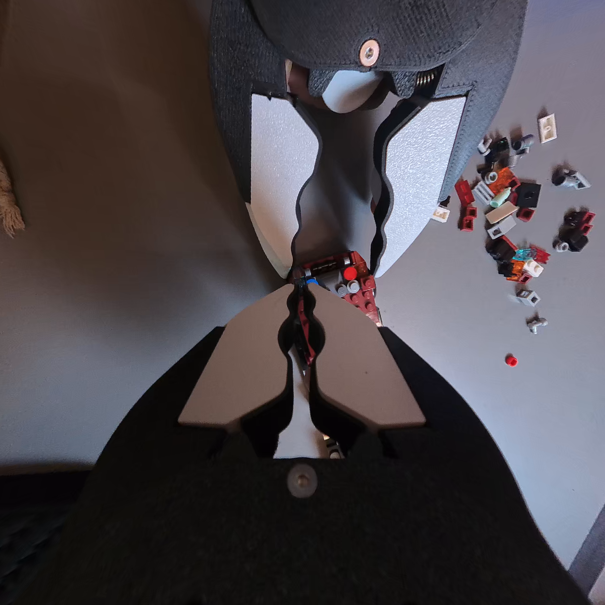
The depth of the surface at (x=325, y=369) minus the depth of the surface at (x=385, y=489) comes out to 30 mm.
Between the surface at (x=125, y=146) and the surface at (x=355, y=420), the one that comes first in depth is the surface at (x=355, y=420).
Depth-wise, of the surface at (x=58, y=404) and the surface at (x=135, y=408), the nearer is the surface at (x=135, y=408).
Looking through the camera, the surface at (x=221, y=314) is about 175 mm away.
